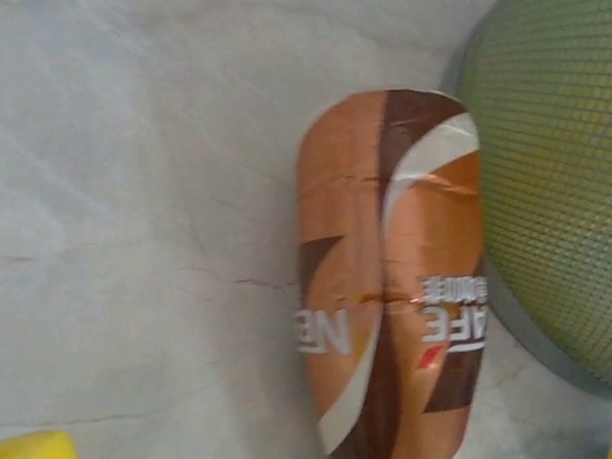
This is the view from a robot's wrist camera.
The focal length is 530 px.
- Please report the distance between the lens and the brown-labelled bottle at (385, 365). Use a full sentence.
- Looking through the camera, the brown-labelled bottle at (385, 365) is about 13.4 cm away.
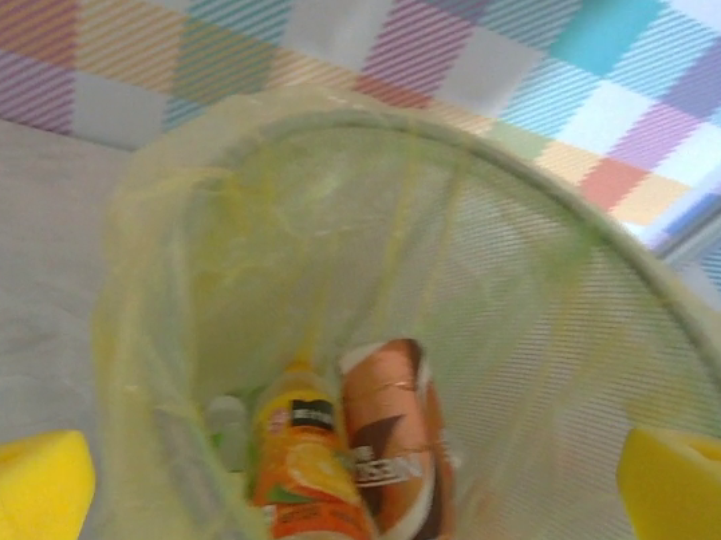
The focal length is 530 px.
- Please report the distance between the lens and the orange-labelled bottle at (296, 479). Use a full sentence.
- Looking through the camera, the orange-labelled bottle at (296, 479) is about 26.1 cm away.
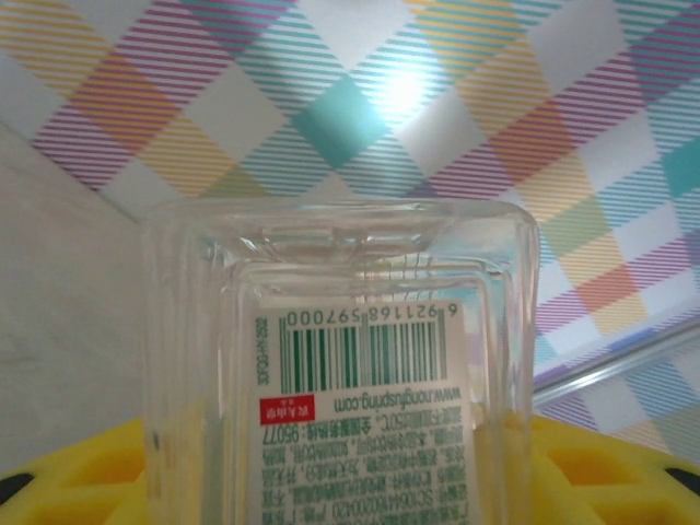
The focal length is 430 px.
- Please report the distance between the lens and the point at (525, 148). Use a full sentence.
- Looking through the camera, the point at (525, 148) is about 55.2 cm away.
